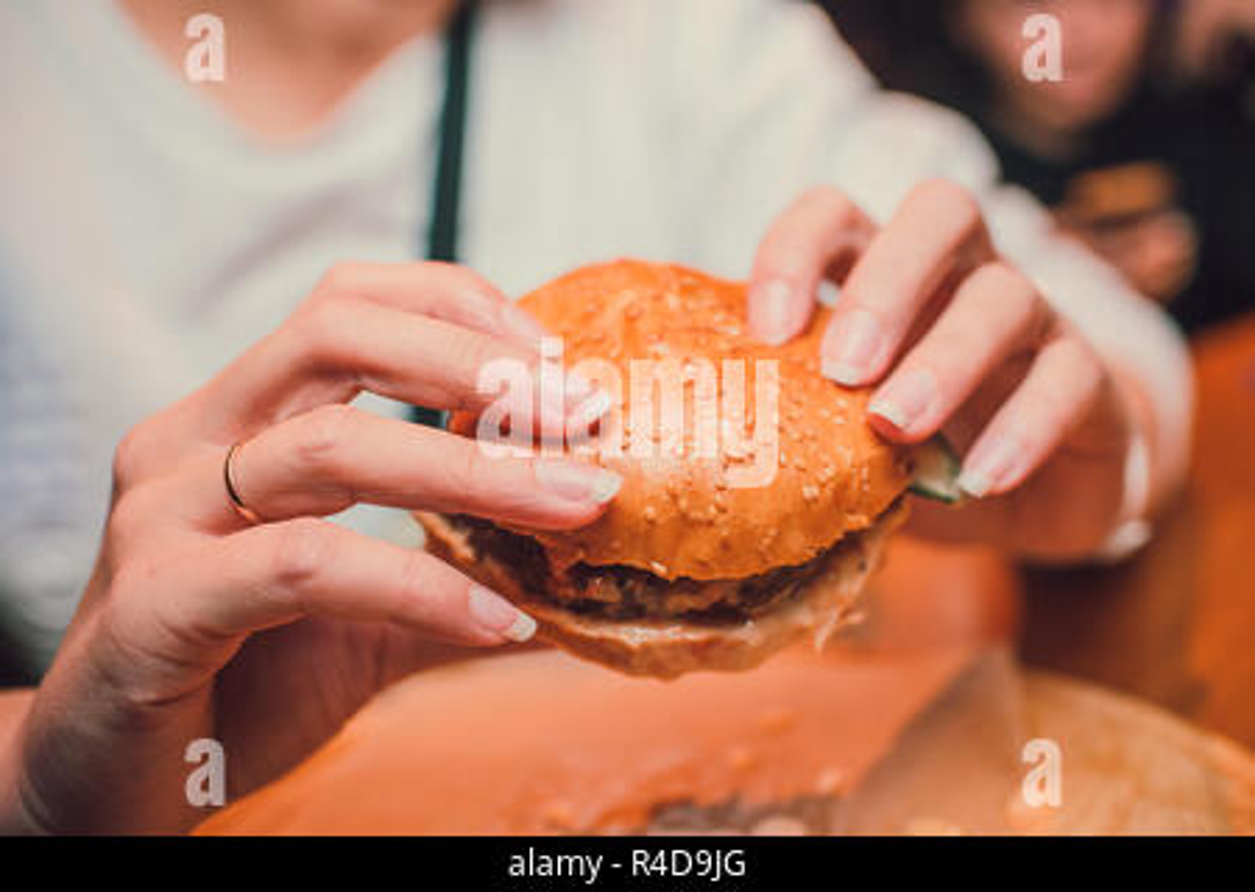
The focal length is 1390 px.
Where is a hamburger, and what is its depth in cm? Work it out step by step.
Location: (693, 497)
Edges: (670, 675), (726, 285)
Size in the image = sqrt((726 - 670)^2 + (675 - 285)^2) = 394 px
Actual size ≈ 8.3 cm
Depth = focal length * actual size / size in the image = 1390 * 8.3 / 394 = 29.3 cm
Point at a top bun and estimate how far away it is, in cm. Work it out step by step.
Location: (712, 486)
Edges: (564, 277), (826, 547)
Size in the image = sqrt((826 - 564)^2 + (547 - 277)^2) = 376 px
Actual size ≈ 7.9 cm
Depth = focal length * actual size / size in the image = 1390 * 7.9 / 376 = 29.2 cm
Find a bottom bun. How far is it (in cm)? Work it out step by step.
Location: (679, 634)
Edges: (428, 550), (852, 611)
Size in the image = sqrt((852 - 428)^2 + (611 - 550)^2) = 428 px
Actual size ≈ 9.2 cm
Depth = focal length * actual size / size in the image = 1390 * 9.2 / 428 = 29.9 cm
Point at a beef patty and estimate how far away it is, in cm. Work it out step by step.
Location: (640, 583)
Edges: (472, 544), (857, 550)
Size in the image = sqrt((857 - 472)^2 + (550 - 544)^2) = 385 px
Actual size ≈ 8.2 cm
Depth = focal length * actual size / size in the image = 1390 * 8.2 / 385 = 29.6 cm
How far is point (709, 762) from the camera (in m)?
0.361
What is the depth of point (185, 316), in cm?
35.0
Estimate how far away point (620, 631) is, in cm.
29.2
